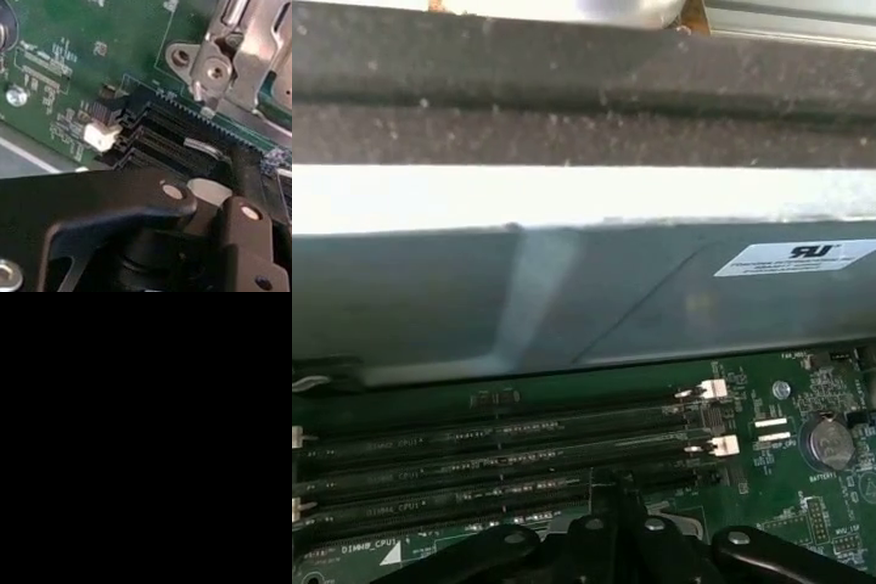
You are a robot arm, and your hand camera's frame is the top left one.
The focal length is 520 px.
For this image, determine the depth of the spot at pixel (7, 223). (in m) 0.084 metres
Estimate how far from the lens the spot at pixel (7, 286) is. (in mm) 72 millimetres
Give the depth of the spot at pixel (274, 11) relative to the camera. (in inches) 5.2 inches
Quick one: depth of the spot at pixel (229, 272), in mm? 88 millimetres
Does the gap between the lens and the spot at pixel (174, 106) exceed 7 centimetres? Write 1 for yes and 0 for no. 1
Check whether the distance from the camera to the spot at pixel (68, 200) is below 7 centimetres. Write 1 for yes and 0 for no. 0
